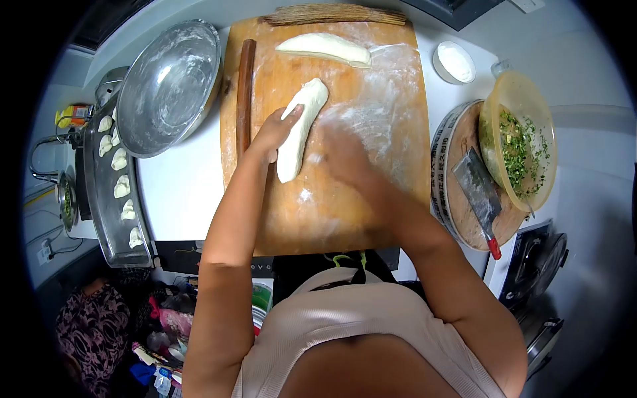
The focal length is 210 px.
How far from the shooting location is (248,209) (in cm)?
30.7

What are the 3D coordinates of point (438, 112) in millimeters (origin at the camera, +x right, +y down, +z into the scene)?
(277, -258, 458)

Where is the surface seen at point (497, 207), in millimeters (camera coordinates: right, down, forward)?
(454, -1, 443)

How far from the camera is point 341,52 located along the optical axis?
34.9cm

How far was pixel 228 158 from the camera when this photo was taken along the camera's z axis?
0.412 meters

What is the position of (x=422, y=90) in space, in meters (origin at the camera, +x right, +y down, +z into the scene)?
(0.216, -0.297, 0.421)

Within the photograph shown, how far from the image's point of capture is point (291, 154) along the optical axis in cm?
36.7

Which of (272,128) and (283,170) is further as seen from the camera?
(283,170)

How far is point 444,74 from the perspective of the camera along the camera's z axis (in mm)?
394

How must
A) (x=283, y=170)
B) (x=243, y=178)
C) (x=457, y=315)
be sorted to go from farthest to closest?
(x=283, y=170) → (x=243, y=178) → (x=457, y=315)

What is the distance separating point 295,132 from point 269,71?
196mm

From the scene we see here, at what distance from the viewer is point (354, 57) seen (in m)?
0.358

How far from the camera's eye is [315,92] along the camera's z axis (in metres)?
0.357

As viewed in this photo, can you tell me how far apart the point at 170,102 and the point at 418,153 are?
681 mm

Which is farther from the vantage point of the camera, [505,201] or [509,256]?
[509,256]

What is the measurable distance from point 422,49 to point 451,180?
389mm

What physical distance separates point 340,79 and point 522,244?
3.167 feet

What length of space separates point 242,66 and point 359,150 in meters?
0.337

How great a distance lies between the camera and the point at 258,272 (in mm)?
1335

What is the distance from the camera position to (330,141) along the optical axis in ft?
1.347

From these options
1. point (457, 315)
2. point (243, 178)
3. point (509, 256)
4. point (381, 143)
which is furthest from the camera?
point (509, 256)

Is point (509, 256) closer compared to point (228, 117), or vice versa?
point (228, 117)

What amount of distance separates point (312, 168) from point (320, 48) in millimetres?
275
